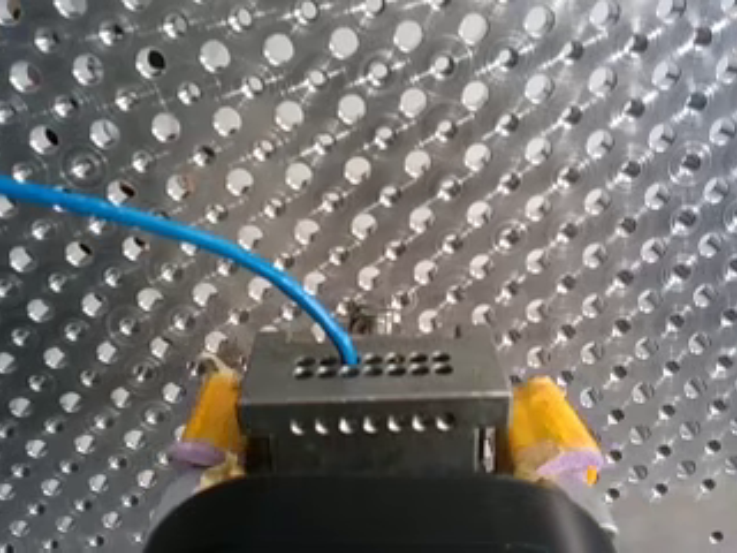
1. Check whether the distance from the camera to point column 171, row 296 exceeds 0.11 m.
[A] Yes
[B] No
[A]
2. How far apart, point to point, are point column 650, row 116 and the perforated table seen at column 629, row 173?
[A] 0.02 m
[B] 0.03 m
[C] 0.04 m
[A]
3. The perforated table seen at column 629, row 173: less than 0.1 m from camera?
[A] No
[B] Yes
[A]
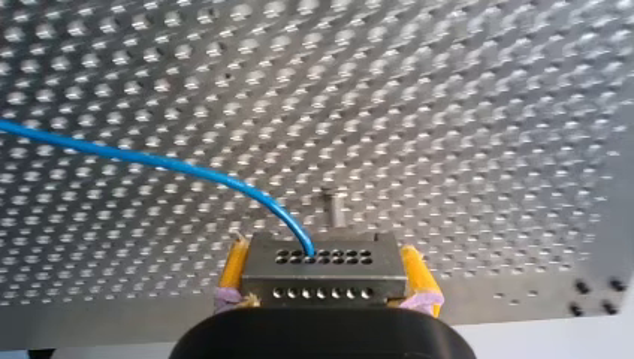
4. Check whether the distance from the camera to point column 334, row 308 exceeds 0.2 m.
[A] Yes
[B] No
[B]
5. How far apart, point to point, are the thin metal post seen at column 337, row 208 and the connector seen at column 322, row 259?
[A] 0.44 m
[B] 0.21 m
[B]
6. Point column 79, row 106: less than 0.2 m from camera?
[A] No
[B] Yes
[A]
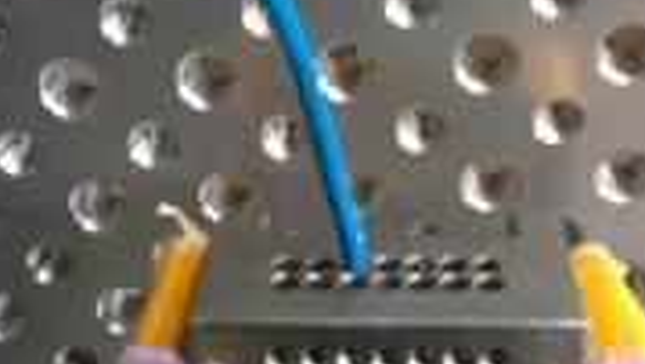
7. Check whether the distance from the camera to the grey multi-hole connector seen at column 390, row 344 exceeds 0.25 m.
[A] Yes
[B] No
[B]
8. How far apart, point to point, are point column 315, row 171 and point column 135, row 84?
0.03 m
9. Point column 315, row 171: less than 0.1 m from camera?
[A] No
[B] Yes
[A]
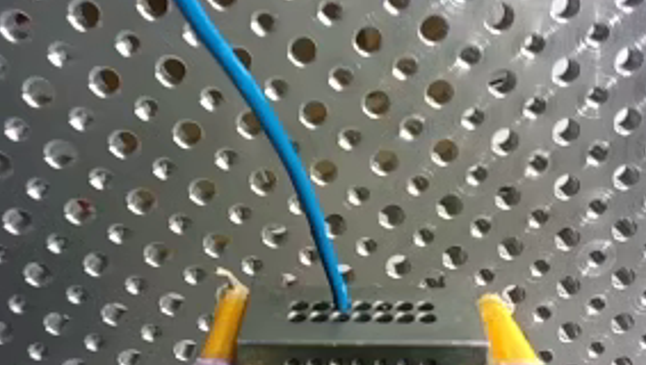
10. Check whether the distance from the camera to point column 295, row 357 exceeds 0.07 m.
[A] No
[B] Yes
[B]
11. How far apart, point to point, are point column 28, row 174 and the grey connector seen at column 359, row 343?
[A] 0.10 m
[B] 0.15 m
[C] 0.24 m
[D] 0.06 m
[B]
12. Point column 256, row 352: less than 0.15 m from camera?
[A] Yes
[B] No
[A]
